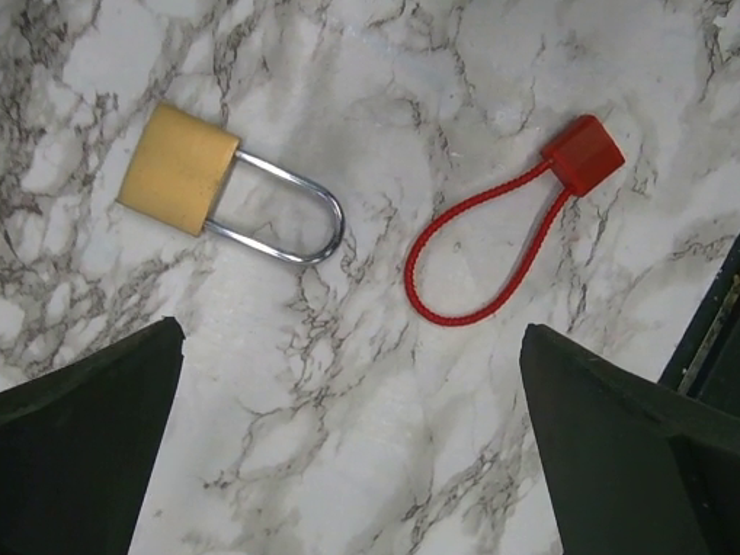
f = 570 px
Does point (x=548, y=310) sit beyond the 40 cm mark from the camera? No.
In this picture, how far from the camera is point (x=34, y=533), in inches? About 3.4 in.
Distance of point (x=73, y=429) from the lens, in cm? About 9.8 cm.
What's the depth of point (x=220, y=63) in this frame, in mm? About 297 mm.
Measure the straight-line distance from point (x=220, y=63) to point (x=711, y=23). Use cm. About 27.1 cm.
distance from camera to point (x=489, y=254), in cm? About 32.4 cm.
